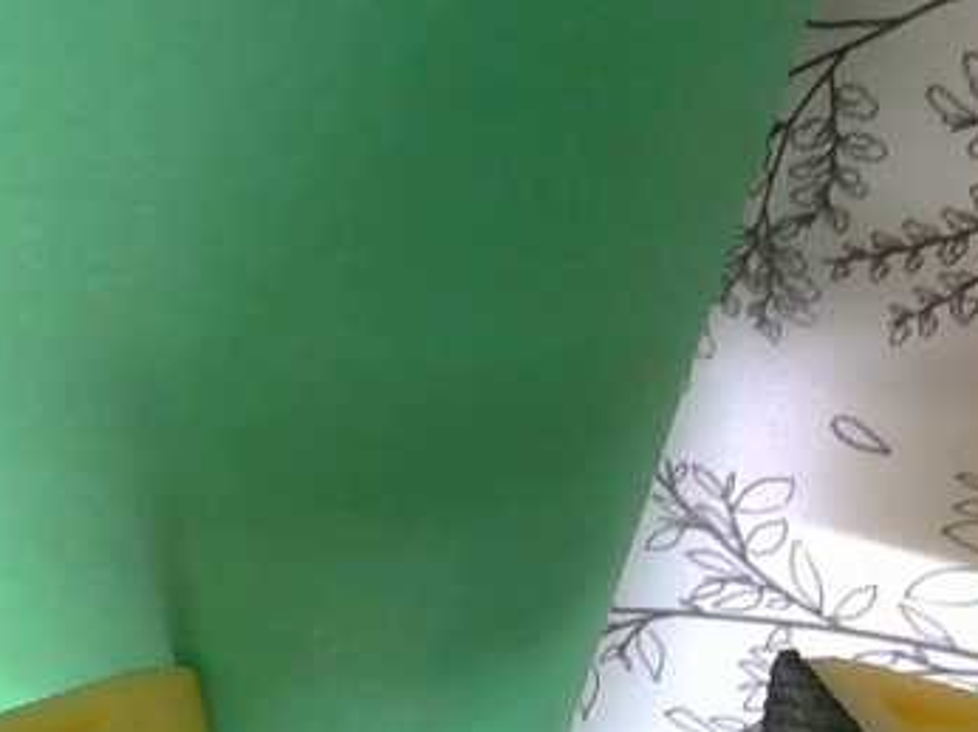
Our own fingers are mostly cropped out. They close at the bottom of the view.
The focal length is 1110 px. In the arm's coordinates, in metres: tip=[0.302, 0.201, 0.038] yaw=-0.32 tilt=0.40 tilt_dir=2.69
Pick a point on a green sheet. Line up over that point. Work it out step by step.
Green sheet: at (199, 52)
Where the gripper would land: (494, 710)
Error right in the image ~ -0.013 m
Error up in the image ~ 0.057 m
Image right, in the arm's axes = (cos(yaw), sin(yaw)) = (cos(-0.32), sin(-0.32)) = (0.949, -0.315)
Image up, in the arm's axes = (-sin(yaw), cos(yaw)) = (0.315, 0.949)
Move = error right * image right + error up * image up = -0.013 * (0.949, -0.315) + 0.057 * (0.315, 0.949) = (0.006, 0.058) m
Target = tip + move = (0.302, 0.201) + (0.006, 0.058) = (0.308, 0.259) m
Length of the move = sqrt(0.006**2 + 0.058**2) = 0.058 m
Lined up before moving (within 0.02 m)? 0.058 >= 0.02, so no
